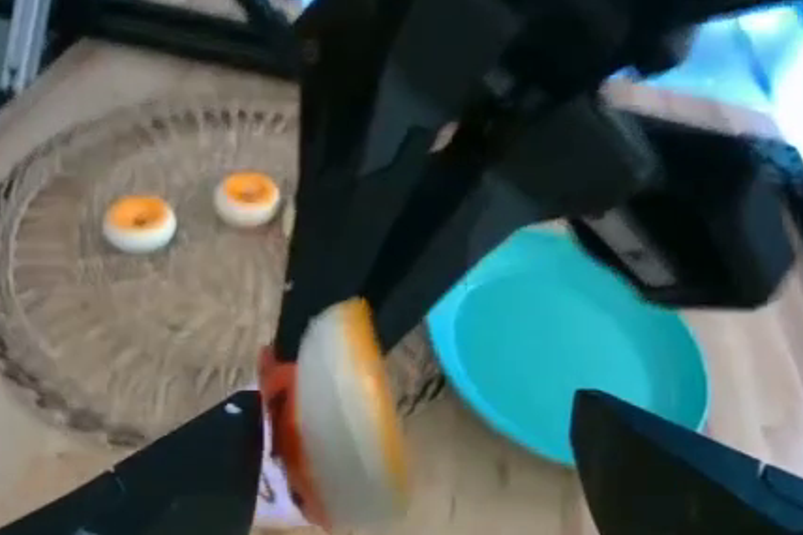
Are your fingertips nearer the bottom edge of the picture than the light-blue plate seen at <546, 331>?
Yes.
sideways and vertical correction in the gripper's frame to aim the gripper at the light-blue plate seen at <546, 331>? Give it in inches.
4.4 in right, then 4.1 in down.
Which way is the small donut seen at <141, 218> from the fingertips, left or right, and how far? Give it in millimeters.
175 mm left.
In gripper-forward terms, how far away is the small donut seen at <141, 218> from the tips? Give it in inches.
13.1 in.
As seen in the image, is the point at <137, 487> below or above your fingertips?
Below.
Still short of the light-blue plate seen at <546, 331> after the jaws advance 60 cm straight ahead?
No.
